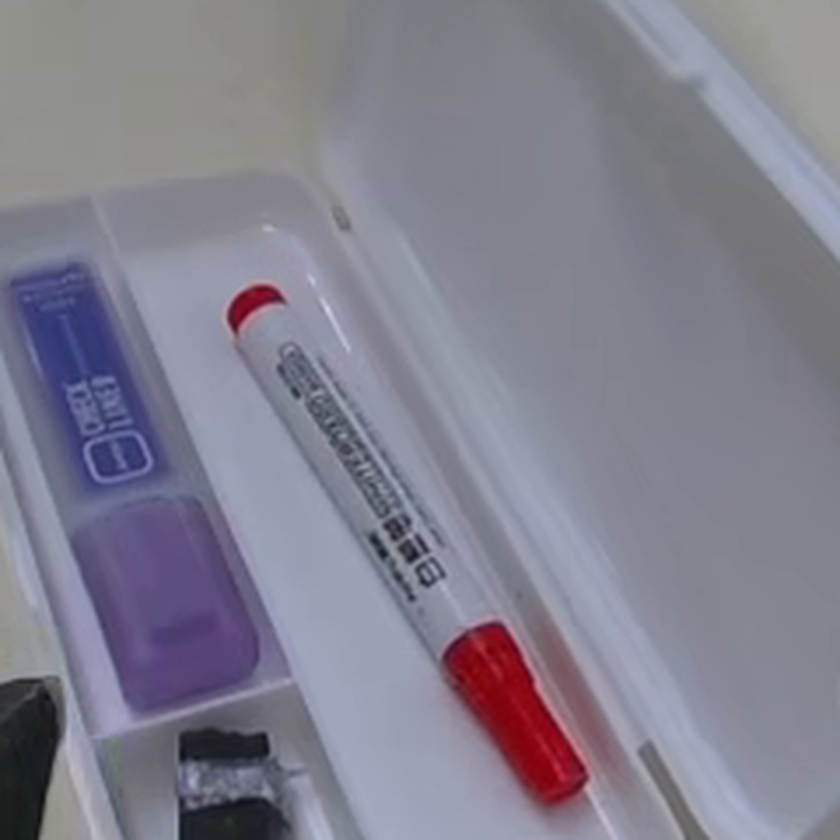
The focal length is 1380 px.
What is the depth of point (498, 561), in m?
0.273
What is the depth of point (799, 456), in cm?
20.3
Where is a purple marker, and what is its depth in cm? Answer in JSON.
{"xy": [148, 551], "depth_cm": 26.0}
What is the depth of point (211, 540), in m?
0.266
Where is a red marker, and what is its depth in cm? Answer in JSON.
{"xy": [453, 607], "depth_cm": 25.8}
